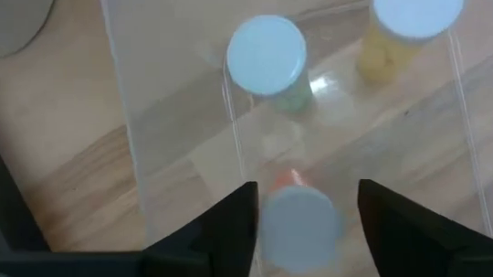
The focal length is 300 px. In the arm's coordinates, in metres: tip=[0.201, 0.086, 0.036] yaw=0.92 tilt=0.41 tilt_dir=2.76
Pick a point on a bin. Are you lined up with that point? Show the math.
Bin: at (135, 148)
Where the gripper would land: (307, 191)
Gap right in the picture: about -0.100 m
Gap up in the picture: about 0.018 m
Picture right, in the arm's axes = (cos(yaw), sin(yaw)) = (cos(0.92), sin(0.92)) = (0.606, 0.796)
Picture up, in the arm's axes = (-sin(yaw), cos(yaw)) = (-0.796, 0.606)
Move = gap right * picture right + gap up * picture up = -0.100 * (0.606, 0.796) + 0.018 * (-0.796, 0.606) = (-0.075, -0.069) m
Target = tip + move = (0.201, 0.086) + (-0.075, -0.069) = (0.126, 0.017) m
Length of the move = sqrt((-0.075)^2 + (-0.069)^2) = 0.102 m
Lined up (within 0.02 m)? 0.102 >= 0.02, so no
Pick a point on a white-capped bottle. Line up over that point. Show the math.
White-capped bottle: at (298, 230)
Where the gripper would land: (307, 191)
Gap right in the picture: about -0.003 m
Gap up in the picture: about -0.015 m
Picture right, in the arm's axes = (cos(yaw), sin(yaw)) = (cos(0.92), sin(0.92)) = (0.606, 0.796)
Picture up, in the arm's axes = (-sin(yaw), cos(yaw)) = (-0.796, 0.606)
Move = gap right * picture right + gap up * picture up = -0.003 * (0.606, 0.796) + (-0.015) * (-0.796, 0.606) = (0.010, -0.011) m
Target = tip + move = (0.201, 0.086) + (0.010, -0.011) = (0.211, 0.075) m
Length of the move = sqrt(0.010^2 + (-0.011)^2) = 0.015 m
Lined up already (within 0.02 m)? 0.015 < 0.02, so yes
